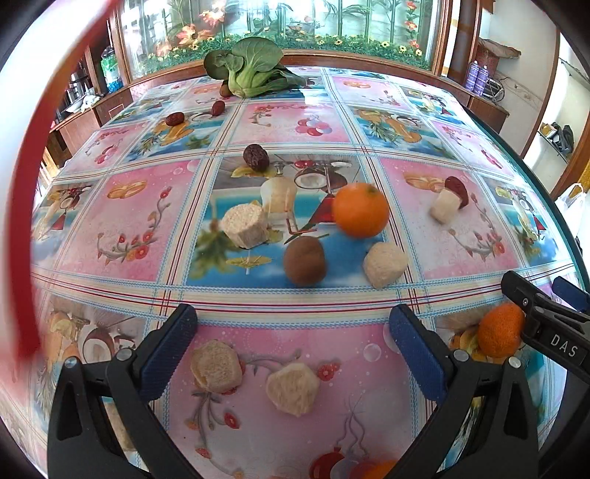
**Does the brown kiwi measure under 1 cm across? Format: JSON**
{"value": false}

**In the wrist camera image, which vertical direction is the brown kiwi from the bok choy? Reply with down or up. Format: JSON**
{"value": "down"}

**Which way does the brown kiwi need to move relative to the camera to reach the bok choy, farther or closer? Format: JSON**
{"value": "farther"}

